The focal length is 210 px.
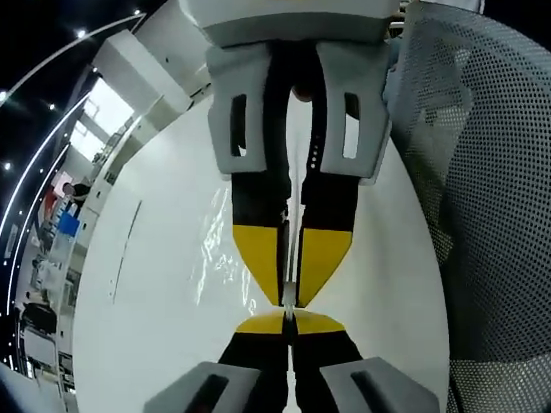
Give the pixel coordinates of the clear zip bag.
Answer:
[223,262]

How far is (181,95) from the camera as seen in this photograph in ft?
11.159

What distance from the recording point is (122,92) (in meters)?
2.850

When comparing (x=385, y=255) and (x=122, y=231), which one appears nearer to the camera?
(x=385, y=255)

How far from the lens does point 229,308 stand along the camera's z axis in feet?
0.672

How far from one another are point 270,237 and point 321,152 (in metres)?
0.043

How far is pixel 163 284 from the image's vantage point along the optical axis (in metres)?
0.281

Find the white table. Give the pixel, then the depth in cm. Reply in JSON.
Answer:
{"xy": [160, 301], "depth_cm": 26.6}

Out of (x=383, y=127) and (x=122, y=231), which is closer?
(x=383, y=127)

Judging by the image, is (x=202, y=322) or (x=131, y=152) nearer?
(x=202, y=322)

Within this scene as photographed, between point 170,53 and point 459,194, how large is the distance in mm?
4893

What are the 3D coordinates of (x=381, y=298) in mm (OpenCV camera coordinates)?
(83, 73, 141)

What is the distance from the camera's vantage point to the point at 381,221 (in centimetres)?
17.4

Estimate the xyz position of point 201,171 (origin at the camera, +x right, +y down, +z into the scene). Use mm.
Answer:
(-142, -67, 387)

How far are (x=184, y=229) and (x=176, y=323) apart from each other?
0.148 m

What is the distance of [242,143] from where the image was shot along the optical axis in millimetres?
91

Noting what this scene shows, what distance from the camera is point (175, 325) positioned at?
0.750ft

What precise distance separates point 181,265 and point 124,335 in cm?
22.6

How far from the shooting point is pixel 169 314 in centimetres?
24.3
